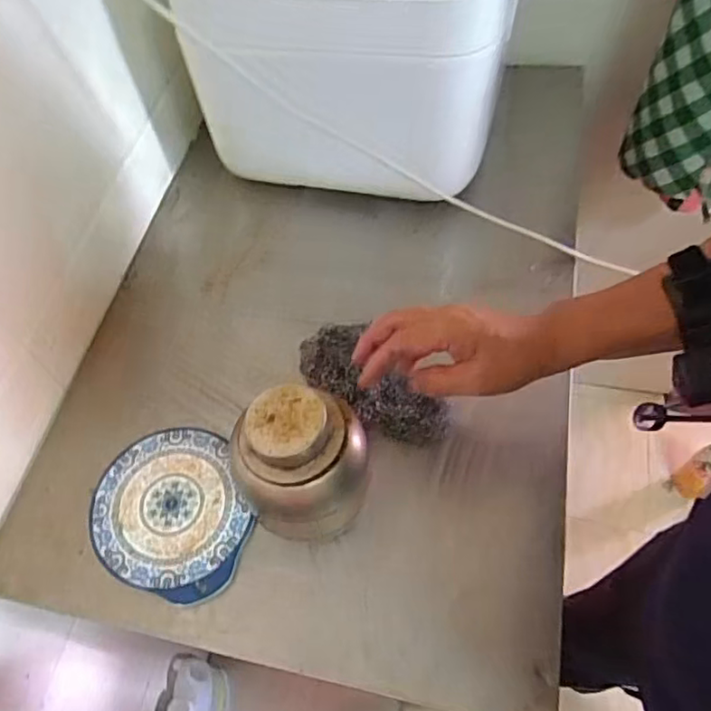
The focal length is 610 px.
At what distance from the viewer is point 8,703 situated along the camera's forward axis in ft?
1.973

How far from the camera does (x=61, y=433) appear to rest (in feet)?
1.970

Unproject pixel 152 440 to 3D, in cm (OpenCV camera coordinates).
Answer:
(-19.9, 8.4, 57.6)

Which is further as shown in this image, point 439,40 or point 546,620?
point 439,40

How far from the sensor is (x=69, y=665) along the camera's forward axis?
0.708 m

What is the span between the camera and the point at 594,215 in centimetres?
105.1

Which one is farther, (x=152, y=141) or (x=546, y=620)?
(x=152, y=141)

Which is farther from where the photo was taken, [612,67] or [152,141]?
[612,67]

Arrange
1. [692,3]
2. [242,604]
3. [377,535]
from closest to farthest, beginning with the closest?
1. [242,604]
2. [377,535]
3. [692,3]

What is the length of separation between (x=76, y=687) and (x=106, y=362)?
42.9cm

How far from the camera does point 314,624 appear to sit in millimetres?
489

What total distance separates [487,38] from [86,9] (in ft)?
1.240

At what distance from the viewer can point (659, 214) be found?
3.400 feet

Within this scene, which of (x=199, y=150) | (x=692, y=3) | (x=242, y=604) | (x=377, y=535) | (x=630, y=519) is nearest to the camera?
(x=242, y=604)

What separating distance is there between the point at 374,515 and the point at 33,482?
33.5 cm

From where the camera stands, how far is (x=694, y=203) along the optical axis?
0.938 meters

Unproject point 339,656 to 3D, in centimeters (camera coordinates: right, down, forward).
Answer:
(-1.4, 24.1, 47.5)

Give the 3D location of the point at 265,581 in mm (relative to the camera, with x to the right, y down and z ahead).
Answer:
(-78, 193, 504)

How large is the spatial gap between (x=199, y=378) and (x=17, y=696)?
0.402 m

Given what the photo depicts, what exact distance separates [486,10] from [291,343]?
34.4cm

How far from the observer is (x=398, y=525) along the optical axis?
21.62 inches

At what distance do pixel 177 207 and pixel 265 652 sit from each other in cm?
53.2

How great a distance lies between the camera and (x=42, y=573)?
515mm
